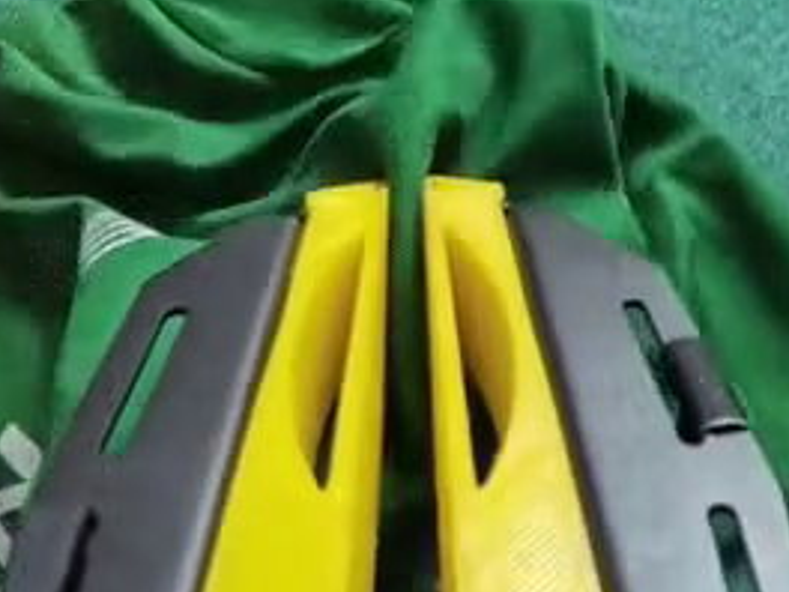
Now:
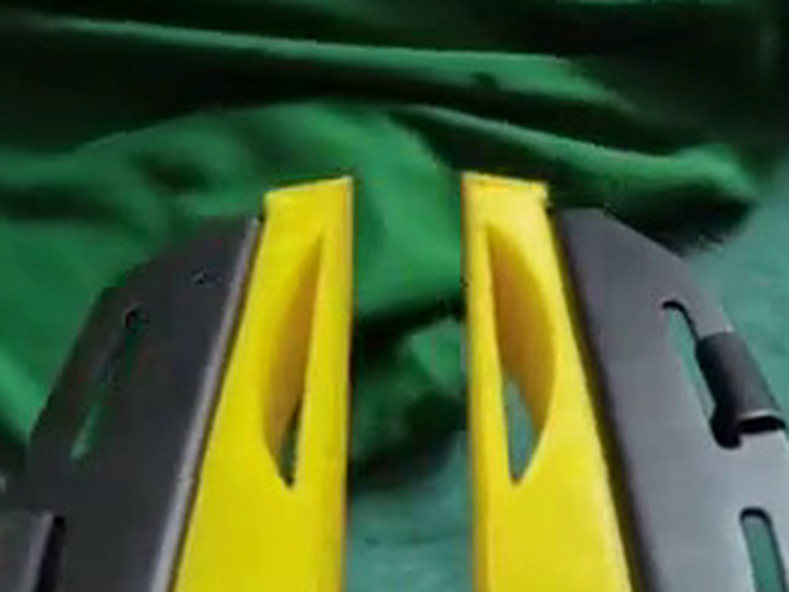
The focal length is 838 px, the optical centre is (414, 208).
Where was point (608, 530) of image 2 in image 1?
moved
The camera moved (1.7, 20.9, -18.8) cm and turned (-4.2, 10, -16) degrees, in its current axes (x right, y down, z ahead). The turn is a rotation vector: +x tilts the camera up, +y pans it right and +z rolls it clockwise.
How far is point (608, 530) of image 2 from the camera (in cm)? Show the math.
In image 1: it moved, so can't triangulate
Depth ~ 7.2 cm
